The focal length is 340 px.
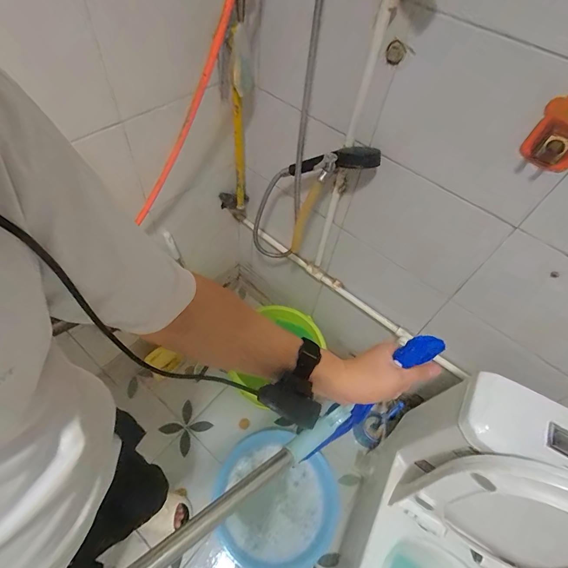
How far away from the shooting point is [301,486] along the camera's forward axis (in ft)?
3.598

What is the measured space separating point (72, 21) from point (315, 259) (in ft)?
2.523

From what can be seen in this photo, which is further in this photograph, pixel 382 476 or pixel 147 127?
pixel 382 476

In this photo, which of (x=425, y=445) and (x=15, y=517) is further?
(x=425, y=445)

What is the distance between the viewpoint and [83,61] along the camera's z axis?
23.51 inches

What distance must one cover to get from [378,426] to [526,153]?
976 mm

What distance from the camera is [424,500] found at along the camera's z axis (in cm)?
72.5

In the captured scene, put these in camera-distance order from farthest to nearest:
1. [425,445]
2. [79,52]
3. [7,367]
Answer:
[425,445] → [79,52] → [7,367]

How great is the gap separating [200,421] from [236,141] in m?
0.983

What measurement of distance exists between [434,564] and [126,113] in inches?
50.01

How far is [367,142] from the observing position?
0.727m

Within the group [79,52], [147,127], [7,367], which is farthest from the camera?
[147,127]

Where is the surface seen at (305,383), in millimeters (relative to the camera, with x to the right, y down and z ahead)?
(25, 115, 391)

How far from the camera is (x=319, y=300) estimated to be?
1212mm

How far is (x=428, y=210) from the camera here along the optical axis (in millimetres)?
730

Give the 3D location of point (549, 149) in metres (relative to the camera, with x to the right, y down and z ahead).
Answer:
(0.396, -0.201, 0.504)

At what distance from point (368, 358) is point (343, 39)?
85.7 cm

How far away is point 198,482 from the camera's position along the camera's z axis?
115.2cm

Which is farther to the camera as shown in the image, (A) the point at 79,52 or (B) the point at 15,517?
(A) the point at 79,52

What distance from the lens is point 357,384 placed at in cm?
40.8

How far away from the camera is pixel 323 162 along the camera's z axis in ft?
2.338

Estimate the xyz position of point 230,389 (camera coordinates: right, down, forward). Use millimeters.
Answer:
(-209, 412, 1314)

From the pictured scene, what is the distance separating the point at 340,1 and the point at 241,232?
27.81 inches
